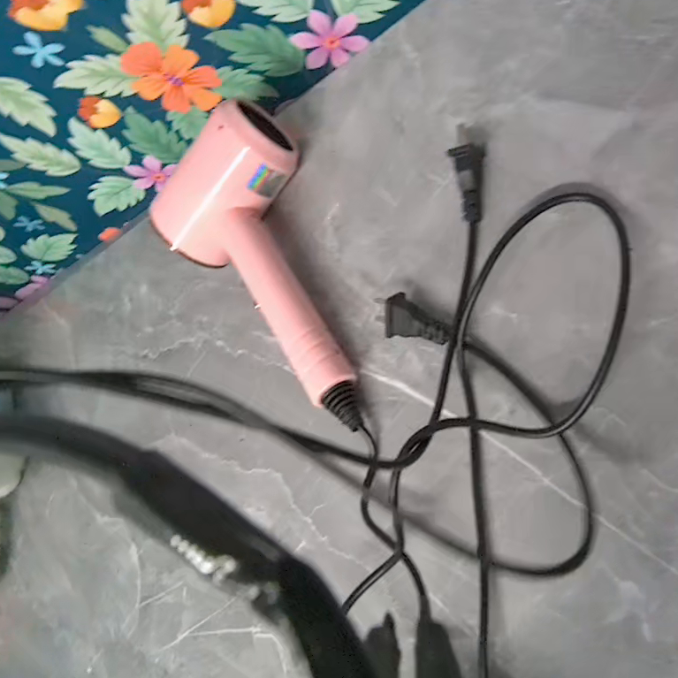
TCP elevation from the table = 0.235 m
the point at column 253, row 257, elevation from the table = 0.043 m
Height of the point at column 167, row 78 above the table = 0.085 m
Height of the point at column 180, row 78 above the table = 0.077 m
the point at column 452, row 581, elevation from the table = 0.000 m
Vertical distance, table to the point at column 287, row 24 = 0.050 m
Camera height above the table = 0.319 m
